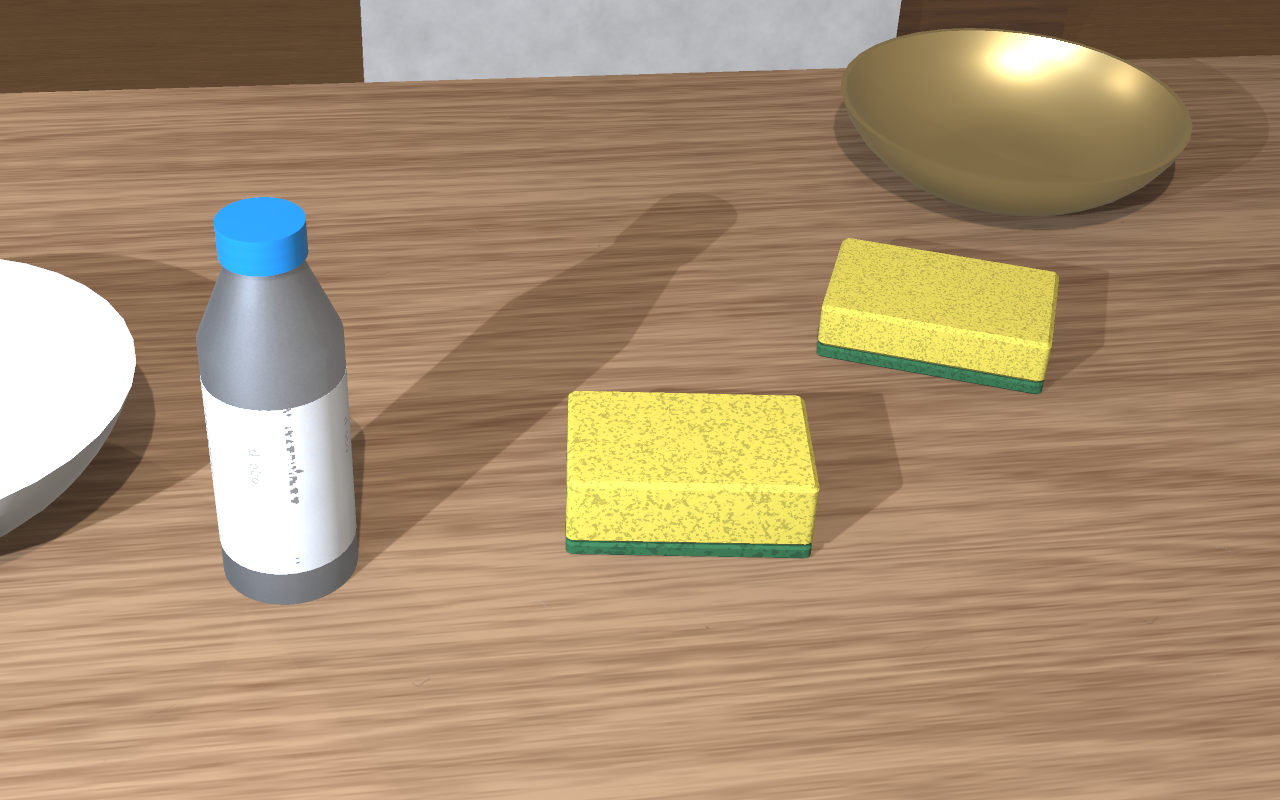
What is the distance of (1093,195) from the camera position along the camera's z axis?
0.861 metres

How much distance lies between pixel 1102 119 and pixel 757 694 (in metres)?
0.482

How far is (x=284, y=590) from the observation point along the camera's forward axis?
64.5 cm

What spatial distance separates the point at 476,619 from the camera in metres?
0.648

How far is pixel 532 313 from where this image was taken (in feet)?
2.679

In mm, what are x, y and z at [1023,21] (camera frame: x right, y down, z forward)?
(534, -527, 2448)

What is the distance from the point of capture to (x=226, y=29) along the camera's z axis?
2.486 meters

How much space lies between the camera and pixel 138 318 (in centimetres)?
79.8

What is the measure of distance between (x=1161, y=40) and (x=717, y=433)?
6.978ft

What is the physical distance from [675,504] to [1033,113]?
43.2cm

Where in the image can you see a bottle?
[276,410]

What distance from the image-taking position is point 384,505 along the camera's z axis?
2.292 feet

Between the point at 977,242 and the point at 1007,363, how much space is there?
130 mm

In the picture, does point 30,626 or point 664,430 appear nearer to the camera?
point 30,626

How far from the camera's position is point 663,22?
2206 millimetres

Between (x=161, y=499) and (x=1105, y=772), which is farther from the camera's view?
(x=161, y=499)

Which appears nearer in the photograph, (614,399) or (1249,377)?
(614,399)

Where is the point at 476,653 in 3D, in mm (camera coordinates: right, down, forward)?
(-59, 91, 634)
